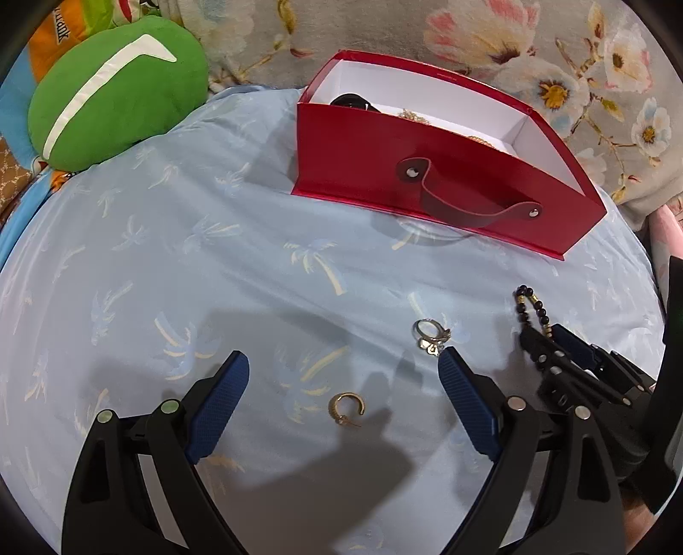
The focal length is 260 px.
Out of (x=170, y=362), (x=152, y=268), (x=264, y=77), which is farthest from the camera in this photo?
(x=264, y=77)

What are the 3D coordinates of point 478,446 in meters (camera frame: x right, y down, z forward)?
(0.046, 0.056, 0.065)

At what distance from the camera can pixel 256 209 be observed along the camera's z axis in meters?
0.21

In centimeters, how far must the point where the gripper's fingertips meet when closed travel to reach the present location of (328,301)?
4.3

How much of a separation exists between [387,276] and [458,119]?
33.8 centimetres

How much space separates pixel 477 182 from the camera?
18.7 cm

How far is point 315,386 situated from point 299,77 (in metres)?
0.47

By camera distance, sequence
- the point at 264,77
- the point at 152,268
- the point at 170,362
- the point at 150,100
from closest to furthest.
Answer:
the point at 170,362 < the point at 152,268 < the point at 150,100 < the point at 264,77

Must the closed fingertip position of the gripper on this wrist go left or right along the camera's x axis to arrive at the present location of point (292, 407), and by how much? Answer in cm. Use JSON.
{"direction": "left", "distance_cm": 2.6}

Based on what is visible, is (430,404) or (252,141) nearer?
(430,404)

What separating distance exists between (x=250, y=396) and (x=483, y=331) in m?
0.16

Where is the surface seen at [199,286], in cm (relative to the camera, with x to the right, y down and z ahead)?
(-9.6, 0.6, 16.1)

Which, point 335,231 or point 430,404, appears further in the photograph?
point 335,231

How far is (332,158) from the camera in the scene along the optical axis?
0.641 ft

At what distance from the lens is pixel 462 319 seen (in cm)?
17.3

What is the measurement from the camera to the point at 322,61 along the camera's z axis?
0.33 metres

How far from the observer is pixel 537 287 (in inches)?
7.99

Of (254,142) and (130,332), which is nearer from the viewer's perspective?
(130,332)

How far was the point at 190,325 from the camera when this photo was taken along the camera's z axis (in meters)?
0.14

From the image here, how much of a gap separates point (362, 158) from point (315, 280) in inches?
4.02

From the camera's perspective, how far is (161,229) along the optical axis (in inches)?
7.26

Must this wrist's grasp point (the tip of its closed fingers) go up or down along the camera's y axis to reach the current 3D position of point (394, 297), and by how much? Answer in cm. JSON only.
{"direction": "up", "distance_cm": 2.1}

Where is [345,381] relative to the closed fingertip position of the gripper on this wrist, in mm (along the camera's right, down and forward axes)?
(3, 23, 9)

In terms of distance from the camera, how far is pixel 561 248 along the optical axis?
0.23 metres

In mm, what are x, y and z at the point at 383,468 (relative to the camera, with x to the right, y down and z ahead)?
(22, 102, 111)

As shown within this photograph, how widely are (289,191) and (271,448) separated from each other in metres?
0.20

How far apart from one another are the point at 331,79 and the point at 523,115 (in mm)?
316
